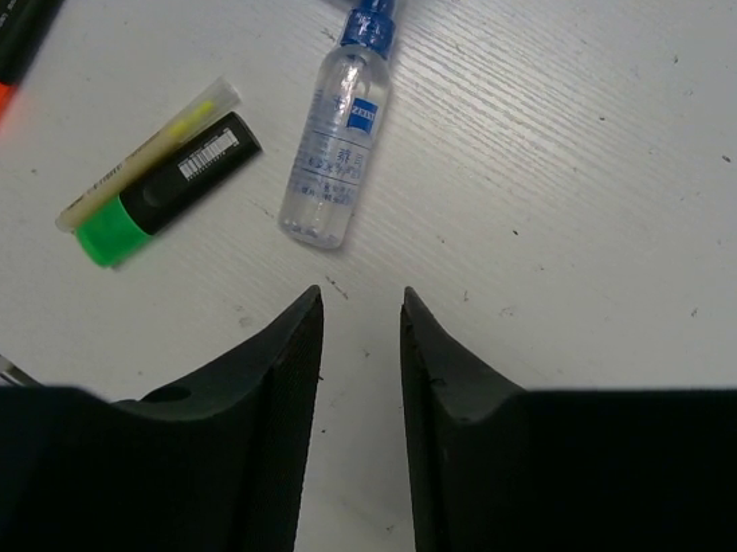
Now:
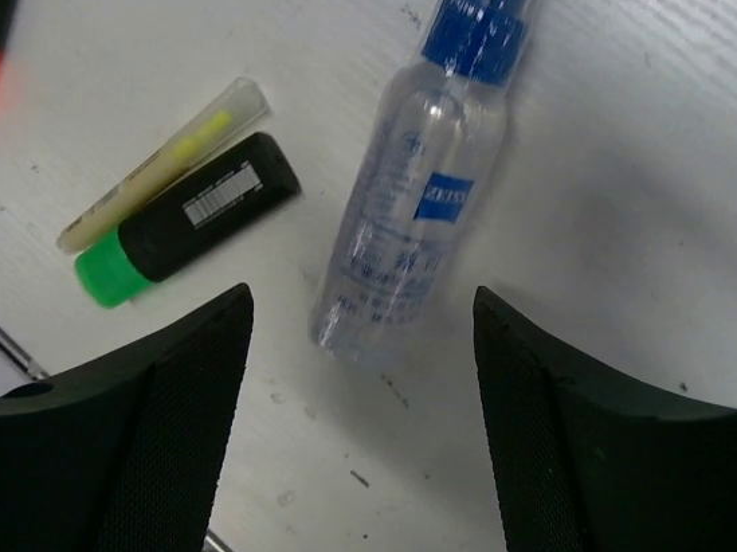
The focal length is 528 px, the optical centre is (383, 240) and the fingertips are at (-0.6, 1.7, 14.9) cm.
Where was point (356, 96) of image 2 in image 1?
[297, 85]
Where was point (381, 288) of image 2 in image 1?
[329, 175]
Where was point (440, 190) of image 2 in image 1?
[360, 108]
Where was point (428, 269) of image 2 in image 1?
[356, 164]
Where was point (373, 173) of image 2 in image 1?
[319, 108]
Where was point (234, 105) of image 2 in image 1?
[216, 95]
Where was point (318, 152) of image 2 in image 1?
[274, 123]
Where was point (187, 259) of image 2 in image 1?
[179, 211]
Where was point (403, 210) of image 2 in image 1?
[339, 122]
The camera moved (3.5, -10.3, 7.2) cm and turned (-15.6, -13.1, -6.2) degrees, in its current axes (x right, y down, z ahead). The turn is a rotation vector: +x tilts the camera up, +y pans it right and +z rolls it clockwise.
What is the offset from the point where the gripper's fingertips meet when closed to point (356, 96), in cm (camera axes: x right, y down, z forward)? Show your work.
Match in image 1: (297, 85)
Lens distortion: small
With the camera's turn undone = (297, 85) rotated by (15.6, 13.1, 6.2) degrees = (444, -91)
Shift in y = -91 − 96 = -187 px
Pixels from centre = -91 − 240 = -331 px
Depth = (focal length × move down − pixels from centre × move ahead) / shift = (528 × (-10.3) − (-331) × 7.2) / (-187) = (-5438.4 − (-2383.2)) / (-187) = -3055.2 / (-187) = 16.3 cm
Right of the camera = (x − centre x) × depth / focal length = (356 − 383) × 16.3 / 528 = -0.8 cm
Down from the camera = (y − centre y) × depth / focal length = (96 − 240) × 16.3 / 528 = -4.4 cm
From the fingertips = (right, down, depth) − fingertips = (-0.8, -4.4, 16.3) − (-0.6, 1.7, 14.9) = (-0.2, -6.1, 1.4) cm
Between the fingers? no
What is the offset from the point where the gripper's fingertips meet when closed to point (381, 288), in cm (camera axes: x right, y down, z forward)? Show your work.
Match in image 1: (329, 175)
Lens distortion: small
With the camera's turn undone = (329, 175) rotated by (15.6, 13.1, 6.2) degrees = (468, 20)
Shift in y = 20 − 288 = -268 px
Pixels from centre = 20 − 240 = -220 px
Depth = (focal length × move down − pixels from centre × move ahead) / shift = (528 × (-10.3) − (-220) × 7.2) / (-268) = (-5438.4 − (-1584)) / (-268) = -3854.4 / (-268) = 14.4 cm
Right of the camera = (x − centre x) × depth / focal length = (381 − 383) × 14.4 / 528 = -0.1 cm
Down from the camera = (y − centre y) × depth / focal length = (288 − 240) × 14.4 / 528 = 1.3 cm
From the fingertips = (right, down, depth) − fingertips = (-0.1, 1.3, 14.4) − (-0.6, 1.7, 14.9) = (0.5, -0.4, -0.5) cm
Between the fingers? yes
